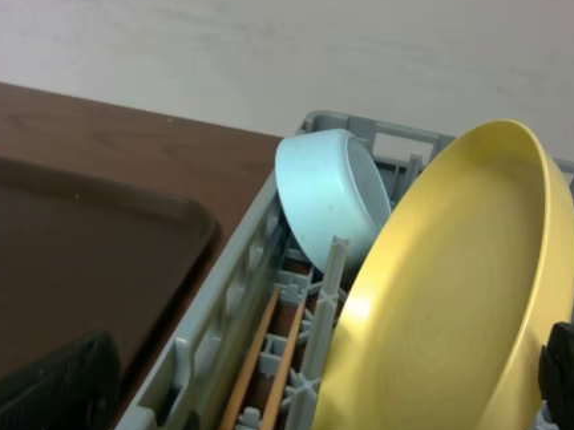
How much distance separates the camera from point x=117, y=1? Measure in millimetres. About 557 mm
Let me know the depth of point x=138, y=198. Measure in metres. About 0.431 m
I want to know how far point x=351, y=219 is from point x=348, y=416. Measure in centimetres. About 12.0 cm
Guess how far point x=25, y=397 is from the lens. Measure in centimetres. About 7.2 cm
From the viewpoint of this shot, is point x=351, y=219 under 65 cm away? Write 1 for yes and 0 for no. 1
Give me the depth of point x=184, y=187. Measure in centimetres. About 47.4 cm
